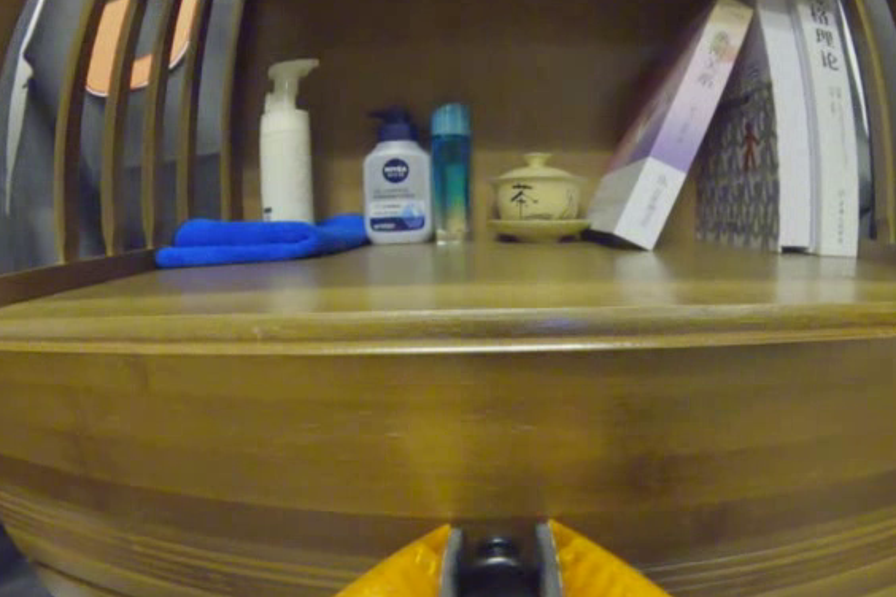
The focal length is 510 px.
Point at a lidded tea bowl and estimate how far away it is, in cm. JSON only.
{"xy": [539, 191], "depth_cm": 38.8}
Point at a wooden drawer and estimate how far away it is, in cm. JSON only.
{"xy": [486, 450], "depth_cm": 13.1}
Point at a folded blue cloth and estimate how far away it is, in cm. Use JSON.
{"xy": [247, 240], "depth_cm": 33.3}
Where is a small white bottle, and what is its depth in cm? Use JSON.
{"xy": [397, 178], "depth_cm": 41.9}
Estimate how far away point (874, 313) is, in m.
0.13
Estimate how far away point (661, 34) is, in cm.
41.7
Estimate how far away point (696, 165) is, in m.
0.45
